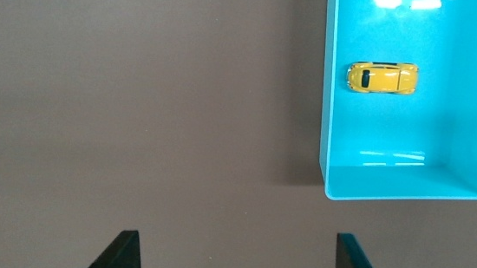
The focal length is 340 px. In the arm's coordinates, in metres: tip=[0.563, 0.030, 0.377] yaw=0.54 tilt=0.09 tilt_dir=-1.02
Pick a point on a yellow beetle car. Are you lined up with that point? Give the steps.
Yellow beetle car: at (368, 77)
Going straight down, the gripper lands at: (253, 106)
Gap right in the picture ≈ 0.171 m
Gap up in the picture ≈ 0.047 m
Picture right, in the arm's axes = (cos(yaw), sin(yaw)) = (cos(0.54), sin(0.54)) = (0.858, 0.514)
Picture up, in the arm's axes = (-sin(yaw), cos(yaw)) = (-0.514, 0.858)
Move = gap right × picture right + gap up × picture up = 0.171 × (0.858, 0.514) + 0.047 × (-0.514, 0.858) = (0.123, 0.128) m
Target = tip + move = (0.563, 0.030) + (0.123, 0.128) = (0.686, 0.158) m
Length of the move = √(0.123² + 0.128²) = 0.178 m
Lined up (within 0.02 m)? 0.178 ≥ 0.02, so no
